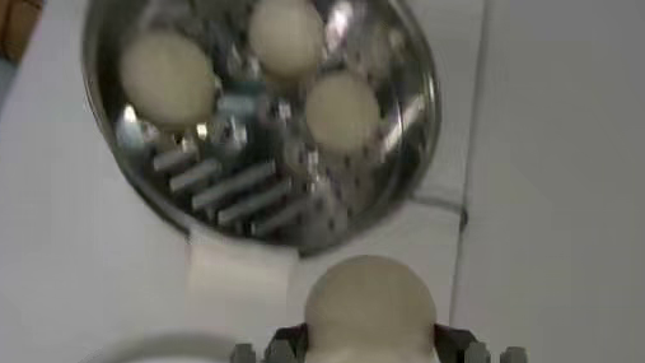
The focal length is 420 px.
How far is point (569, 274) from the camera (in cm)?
68.4
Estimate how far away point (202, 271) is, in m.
0.321
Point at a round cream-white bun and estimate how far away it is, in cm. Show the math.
Position in the image: (171, 82)
Endpoints: (121, 78), (216, 78)
Size in the image = 216 - 121 = 95 px
Actual size ≈ 7.7 cm
Distance from the camera = focal length * actual size / size in the image = 420 * 7.7 / 95 = 34.0 cm
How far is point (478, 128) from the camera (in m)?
0.673
